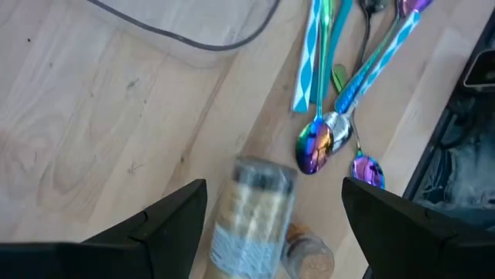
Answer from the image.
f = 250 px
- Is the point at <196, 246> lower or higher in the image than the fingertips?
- Lower
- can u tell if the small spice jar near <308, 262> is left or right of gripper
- Right
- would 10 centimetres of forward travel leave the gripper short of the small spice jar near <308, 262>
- No
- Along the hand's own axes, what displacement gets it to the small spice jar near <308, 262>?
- Right 3.9 centimetres, down 11.1 centimetres, forward 6.6 centimetres
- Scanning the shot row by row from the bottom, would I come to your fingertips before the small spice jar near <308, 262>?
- No
